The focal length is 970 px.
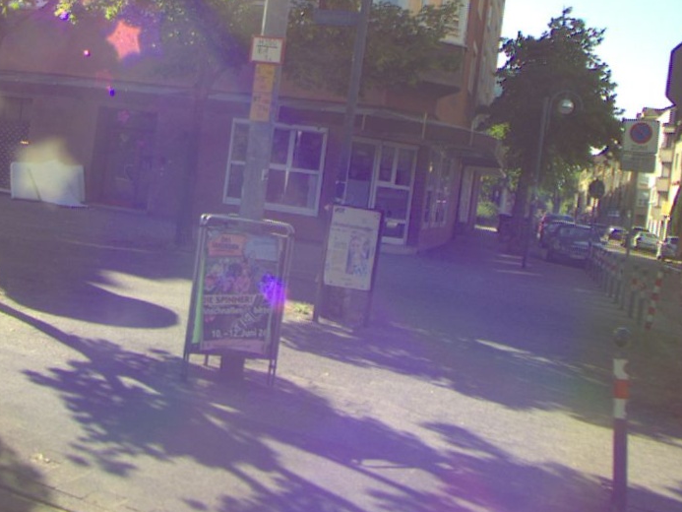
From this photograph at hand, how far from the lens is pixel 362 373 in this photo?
8.64 m

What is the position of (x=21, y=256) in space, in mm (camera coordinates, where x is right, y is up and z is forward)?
(-4225, -23, 12369)

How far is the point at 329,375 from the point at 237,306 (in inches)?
59.2

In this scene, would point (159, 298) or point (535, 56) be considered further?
point (535, 56)

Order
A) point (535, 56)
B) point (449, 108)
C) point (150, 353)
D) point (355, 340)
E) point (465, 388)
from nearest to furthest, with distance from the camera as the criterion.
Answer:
1. point (150, 353)
2. point (465, 388)
3. point (355, 340)
4. point (449, 108)
5. point (535, 56)

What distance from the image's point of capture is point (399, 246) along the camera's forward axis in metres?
27.1

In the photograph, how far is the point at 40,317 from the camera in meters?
8.51

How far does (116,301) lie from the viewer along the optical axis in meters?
10.1

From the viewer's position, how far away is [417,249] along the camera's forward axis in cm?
2725

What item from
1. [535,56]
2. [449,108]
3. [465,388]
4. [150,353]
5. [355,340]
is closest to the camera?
[150,353]

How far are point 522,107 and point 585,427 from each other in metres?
29.3

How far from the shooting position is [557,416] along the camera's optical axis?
27.0 ft

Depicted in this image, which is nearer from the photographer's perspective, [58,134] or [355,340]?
[355,340]

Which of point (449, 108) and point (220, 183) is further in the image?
point (449, 108)

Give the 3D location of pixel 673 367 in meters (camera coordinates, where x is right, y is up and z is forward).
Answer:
(3.75, -1.21, 12.35)

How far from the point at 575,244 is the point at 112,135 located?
16738 millimetres

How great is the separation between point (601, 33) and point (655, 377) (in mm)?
32137

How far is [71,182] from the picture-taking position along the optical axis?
26.3 m

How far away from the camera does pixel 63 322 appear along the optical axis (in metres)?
8.38

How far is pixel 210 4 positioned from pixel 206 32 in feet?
1.39

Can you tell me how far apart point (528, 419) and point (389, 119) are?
16.7 meters

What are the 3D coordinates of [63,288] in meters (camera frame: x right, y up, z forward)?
(-3.03, -0.36, 10.33)

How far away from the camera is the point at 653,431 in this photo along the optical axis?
8355mm
